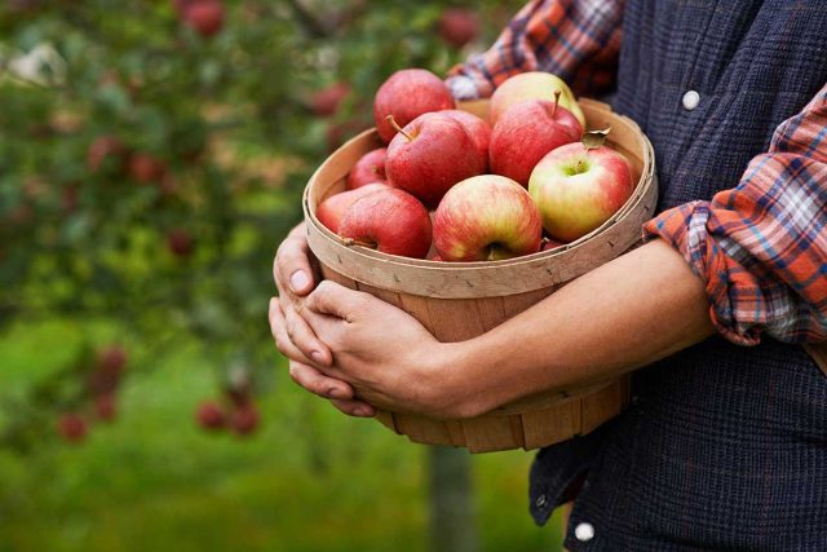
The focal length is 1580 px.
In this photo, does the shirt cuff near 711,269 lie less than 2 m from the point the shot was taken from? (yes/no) Yes.
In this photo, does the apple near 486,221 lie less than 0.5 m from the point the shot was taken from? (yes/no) No.
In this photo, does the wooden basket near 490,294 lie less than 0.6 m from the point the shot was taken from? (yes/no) No.
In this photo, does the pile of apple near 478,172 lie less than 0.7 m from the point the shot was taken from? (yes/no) No.
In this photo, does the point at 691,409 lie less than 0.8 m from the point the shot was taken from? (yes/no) No.
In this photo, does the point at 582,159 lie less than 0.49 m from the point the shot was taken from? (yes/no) No.
